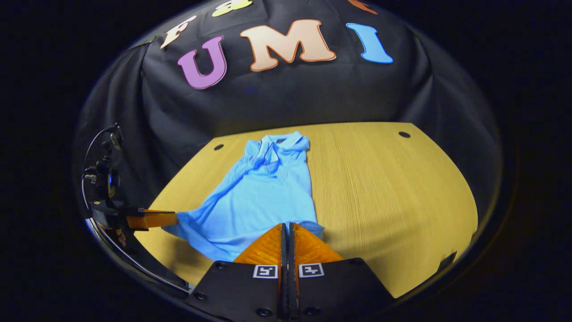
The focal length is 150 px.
Q: Estimate the distance that separates the surface at <318, 171> and the surface at <374, 96>. [m]
A: 0.49
Q: Estimate the distance that separates the surface at <181, 191> and the surface at <187, 102>. [m]
A: 0.52
Q: Estimate the distance that separates the surface at <201, 160> and the surface at <353, 80>. [m]
A: 0.75
Q: Tell me which of the surface at <353, 80> and the surface at <187, 102> sits nearer to the lens.
A: surface at <353, 80>
Q: What's the depth of the surface at <181, 191> in this frame, in m?
A: 0.39
Q: In this picture, how far from the camera is the surface at <374, 96>, in m?
A: 0.48
